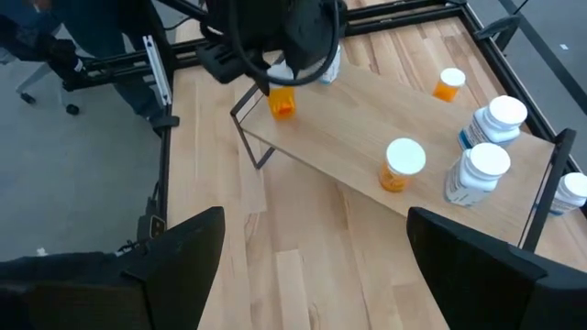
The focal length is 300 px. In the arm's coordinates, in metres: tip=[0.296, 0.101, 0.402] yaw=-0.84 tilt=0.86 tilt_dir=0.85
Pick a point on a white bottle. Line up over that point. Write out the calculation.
White bottle: pixel (481, 165)
Spot straight below the gripper: (332, 300)
Gap right in the image ≈ 0.166 m
Gap up in the image ≈ 0.115 m
Image right, in the arm's axes = (cos(yaw), sin(yaw)) = (cos(-0.84), sin(-0.84)) = (0.667, -0.745)
Image up, in the arm's axes = (-sin(yaw), cos(yaw)) = (0.745, 0.667)
Move = gap right * image right + gap up * image up = 0.166 * (0.667, -0.745) + 0.115 * (0.745, 0.667) = (0.196, -0.047) m
New position = tip + move = (0.296, 0.101) + (0.196, -0.047) = (0.492, 0.054) m
Length of the move = sqrt(0.196^2 + (-0.047)^2) = 0.202 m
Lined up before moving (within 0.02 m)? 0.202 >= 0.02, so no
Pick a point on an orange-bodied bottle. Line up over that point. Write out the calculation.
Orange-bodied bottle: pixel (278, 94)
Spot straight below the gripper: (332, 300)
Gap right in the image ≈ -0.060 m
Gap up in the image ≈ 0.251 m
Image right, in the arm's axes = (cos(yaw), sin(yaw)) = (cos(-0.84), sin(-0.84)) = (0.667, -0.745)
Image up, in the arm's axes = (-sin(yaw), cos(yaw)) = (0.745, 0.667)
Move = gap right * image right + gap up * image up = -0.060 * (0.667, -0.745) + 0.251 * (0.745, 0.667) = (0.147, 0.212) m
New position = tip + move = (0.296, 0.101) + (0.147, 0.212) = (0.443, 0.313) m
Length of the move = sqrt(0.147^2 + 0.212^2) = 0.258 m
Lined up before moving (within 0.02 m)? 0.258 >= 0.02, so no
